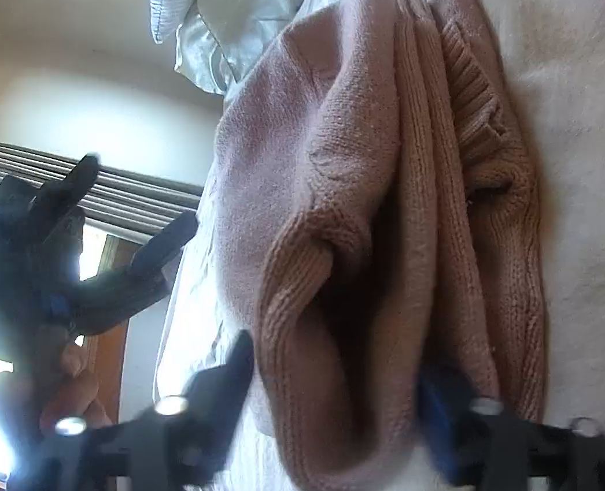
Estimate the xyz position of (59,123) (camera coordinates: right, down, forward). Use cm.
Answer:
(-138.4, -68.9, 157.9)

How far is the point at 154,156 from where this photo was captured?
1.797m

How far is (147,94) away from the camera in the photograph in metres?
1.964

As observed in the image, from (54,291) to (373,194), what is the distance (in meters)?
0.215

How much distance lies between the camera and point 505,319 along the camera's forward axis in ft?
0.367

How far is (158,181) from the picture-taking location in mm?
1628

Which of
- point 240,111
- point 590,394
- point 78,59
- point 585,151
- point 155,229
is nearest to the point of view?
point 590,394

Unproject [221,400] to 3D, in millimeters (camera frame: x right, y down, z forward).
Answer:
(-21, 39, 83)

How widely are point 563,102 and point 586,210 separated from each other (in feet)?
0.165

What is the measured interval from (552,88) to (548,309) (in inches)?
3.77

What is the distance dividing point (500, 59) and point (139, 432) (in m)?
0.211

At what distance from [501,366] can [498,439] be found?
0.053 meters

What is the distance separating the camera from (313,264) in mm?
113

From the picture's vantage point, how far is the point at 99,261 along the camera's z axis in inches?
62.65

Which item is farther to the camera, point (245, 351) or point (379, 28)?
point (379, 28)

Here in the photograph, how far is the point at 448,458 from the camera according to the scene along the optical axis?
0.069m

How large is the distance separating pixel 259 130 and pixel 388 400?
206mm

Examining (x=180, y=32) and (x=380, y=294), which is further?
(x=180, y=32)

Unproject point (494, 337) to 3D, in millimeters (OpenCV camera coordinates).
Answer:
(70, 34, 114)

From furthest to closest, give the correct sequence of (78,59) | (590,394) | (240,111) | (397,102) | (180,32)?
1. (78,59)
2. (180,32)
3. (240,111)
4. (397,102)
5. (590,394)

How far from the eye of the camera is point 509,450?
59 mm

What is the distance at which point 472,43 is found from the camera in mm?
150

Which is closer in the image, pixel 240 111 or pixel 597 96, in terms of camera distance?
pixel 597 96
